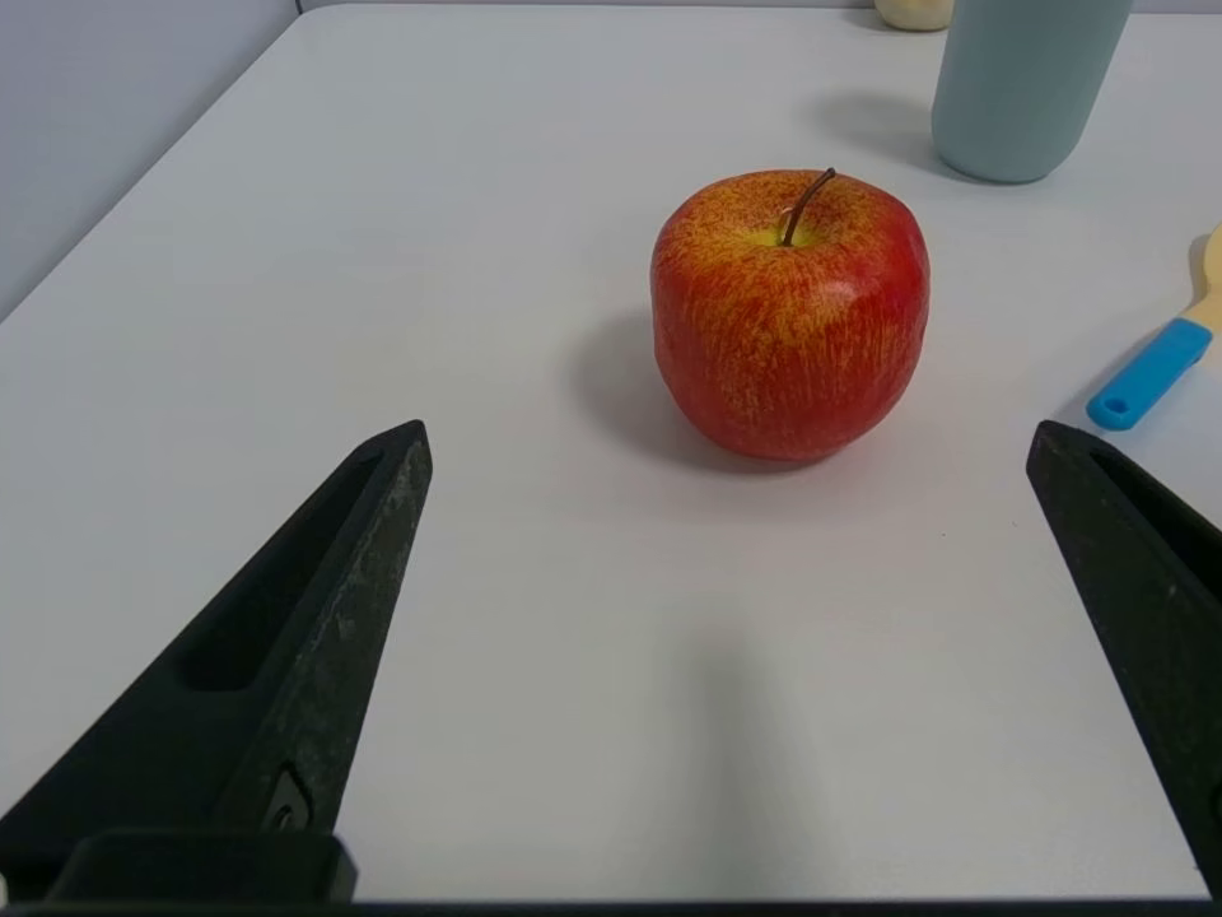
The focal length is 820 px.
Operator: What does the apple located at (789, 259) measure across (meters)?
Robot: About 0.071 m
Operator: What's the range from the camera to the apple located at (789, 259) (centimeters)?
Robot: About 20.3 cm
